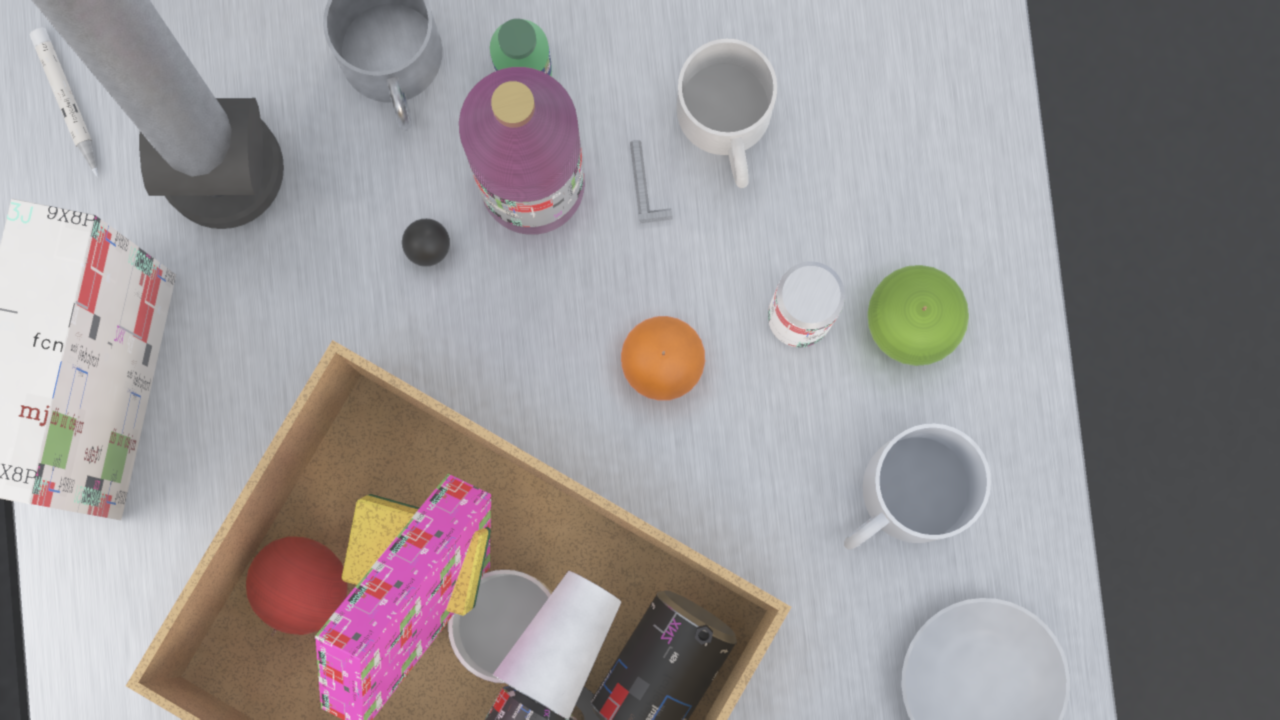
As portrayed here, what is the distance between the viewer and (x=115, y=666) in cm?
192.3

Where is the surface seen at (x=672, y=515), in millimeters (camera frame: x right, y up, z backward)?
(27, -128, -1937)

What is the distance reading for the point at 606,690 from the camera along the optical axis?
185.7cm

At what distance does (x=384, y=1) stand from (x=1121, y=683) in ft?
4.251

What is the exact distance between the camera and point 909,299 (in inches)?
74.09

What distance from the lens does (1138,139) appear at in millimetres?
2825

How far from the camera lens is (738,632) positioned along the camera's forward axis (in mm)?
1924

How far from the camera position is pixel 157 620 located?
192.7 centimetres

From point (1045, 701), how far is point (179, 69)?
33.42 inches

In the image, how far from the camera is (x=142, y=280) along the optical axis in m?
1.843

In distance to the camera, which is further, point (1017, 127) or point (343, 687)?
point (1017, 127)

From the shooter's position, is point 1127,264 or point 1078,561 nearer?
point 1078,561

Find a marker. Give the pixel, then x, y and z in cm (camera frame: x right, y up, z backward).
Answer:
(63, 95), at (-48.0, 22.0, -196.0)

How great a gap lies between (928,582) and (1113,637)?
2.953ft

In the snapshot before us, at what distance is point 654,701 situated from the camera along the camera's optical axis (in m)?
1.839

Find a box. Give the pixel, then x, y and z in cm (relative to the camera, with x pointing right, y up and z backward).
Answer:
(399, 603), at (-17.5, -17.7, -171.4)

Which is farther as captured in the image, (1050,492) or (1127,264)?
(1127,264)

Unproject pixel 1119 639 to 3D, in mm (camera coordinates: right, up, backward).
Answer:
(562, -328, -2761)

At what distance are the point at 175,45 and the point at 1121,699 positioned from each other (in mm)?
1564
